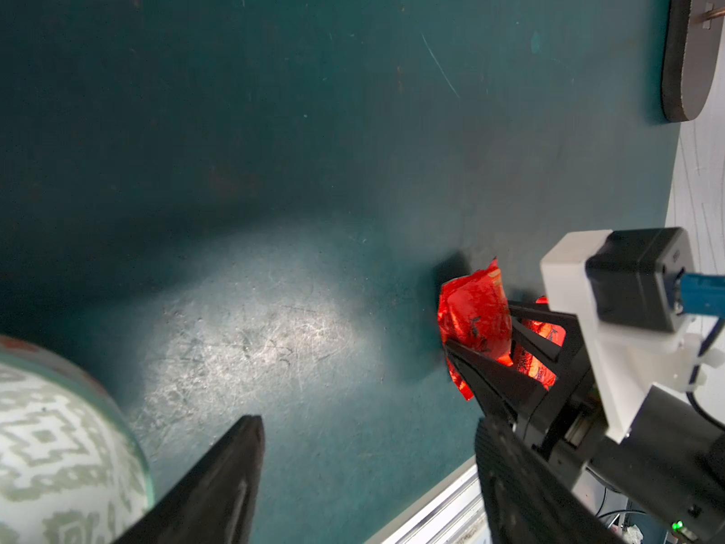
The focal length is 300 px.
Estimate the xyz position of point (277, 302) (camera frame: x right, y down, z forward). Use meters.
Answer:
(-0.045, 0.015, 0.162)

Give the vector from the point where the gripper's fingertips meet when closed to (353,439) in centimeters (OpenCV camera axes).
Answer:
(-0.9, 5.7, 11.2)

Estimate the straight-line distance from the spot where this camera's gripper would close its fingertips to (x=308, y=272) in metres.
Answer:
0.092

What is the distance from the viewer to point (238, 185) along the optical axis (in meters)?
0.141

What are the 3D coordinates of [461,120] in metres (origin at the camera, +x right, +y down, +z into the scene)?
(0.067, -0.096, 0.203)

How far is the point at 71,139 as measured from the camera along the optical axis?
0.364 feet

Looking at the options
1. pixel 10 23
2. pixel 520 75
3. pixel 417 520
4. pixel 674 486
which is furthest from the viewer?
pixel 417 520

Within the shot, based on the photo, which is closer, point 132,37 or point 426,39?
point 132,37

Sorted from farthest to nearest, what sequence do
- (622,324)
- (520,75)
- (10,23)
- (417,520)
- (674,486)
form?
1. (417,520)
2. (520,75)
3. (674,486)
4. (622,324)
5. (10,23)

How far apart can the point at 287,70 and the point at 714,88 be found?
0.620 metres

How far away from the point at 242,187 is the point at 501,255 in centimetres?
20.7

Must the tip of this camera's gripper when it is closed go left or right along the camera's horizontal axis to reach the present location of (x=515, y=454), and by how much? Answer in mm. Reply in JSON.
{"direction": "right", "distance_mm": 36}

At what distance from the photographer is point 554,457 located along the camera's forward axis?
17.4 cm

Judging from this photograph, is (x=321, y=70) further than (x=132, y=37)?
Yes

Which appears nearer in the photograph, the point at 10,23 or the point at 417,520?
the point at 10,23

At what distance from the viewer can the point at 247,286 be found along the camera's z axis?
15.3 cm

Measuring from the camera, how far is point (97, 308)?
125mm

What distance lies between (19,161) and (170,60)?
0.061 meters

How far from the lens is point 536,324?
264 mm

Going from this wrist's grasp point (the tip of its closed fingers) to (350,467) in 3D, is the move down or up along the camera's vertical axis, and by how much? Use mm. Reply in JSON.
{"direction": "down", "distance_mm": 77}

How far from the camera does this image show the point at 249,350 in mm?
160

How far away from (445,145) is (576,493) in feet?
0.928

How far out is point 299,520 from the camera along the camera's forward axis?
0.198m

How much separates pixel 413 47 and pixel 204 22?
0.361 feet

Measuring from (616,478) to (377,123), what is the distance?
229mm

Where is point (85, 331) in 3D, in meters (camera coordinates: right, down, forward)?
(-0.110, 0.022, 0.124)

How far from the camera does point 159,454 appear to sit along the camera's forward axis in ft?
0.483
